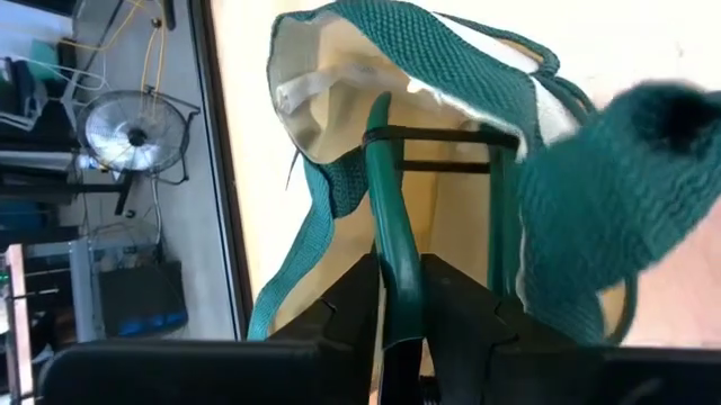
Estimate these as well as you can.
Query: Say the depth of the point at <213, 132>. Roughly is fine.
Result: I'd say 42 cm.
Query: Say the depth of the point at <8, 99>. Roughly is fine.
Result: I'd say 319 cm.
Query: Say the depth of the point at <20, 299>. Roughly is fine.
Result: I'd say 208 cm.
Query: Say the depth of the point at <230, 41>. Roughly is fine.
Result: I'd say 41 cm.
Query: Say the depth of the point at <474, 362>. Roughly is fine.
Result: I'd say 7 cm.
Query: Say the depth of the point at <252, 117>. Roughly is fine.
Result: I'd say 38 cm.
